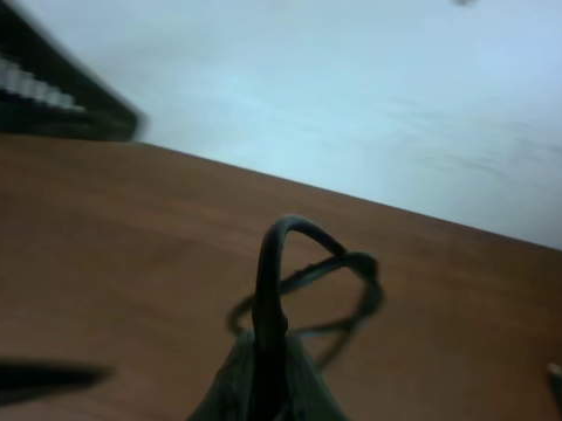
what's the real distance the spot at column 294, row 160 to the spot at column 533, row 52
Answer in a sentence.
Measured point to point, the spot at column 294, row 160 and the spot at column 533, row 52 are 32.0 centimetres apart.
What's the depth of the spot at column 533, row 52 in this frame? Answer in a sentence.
The spot at column 533, row 52 lies at roughly 36.5 centimetres from the camera.
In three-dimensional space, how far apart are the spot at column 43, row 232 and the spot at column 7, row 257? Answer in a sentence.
The estimated distance from the spot at column 7, row 257 to the spot at column 43, row 232 is 5.5 centimetres.
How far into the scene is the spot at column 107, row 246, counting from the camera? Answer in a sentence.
The z-distance from the camera to the spot at column 107, row 246 is 53.4 centimetres.
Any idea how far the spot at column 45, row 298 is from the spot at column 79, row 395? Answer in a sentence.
Measured in 3D, the distance from the spot at column 45, row 298 to the spot at column 79, row 395 is 13.6 centimetres.
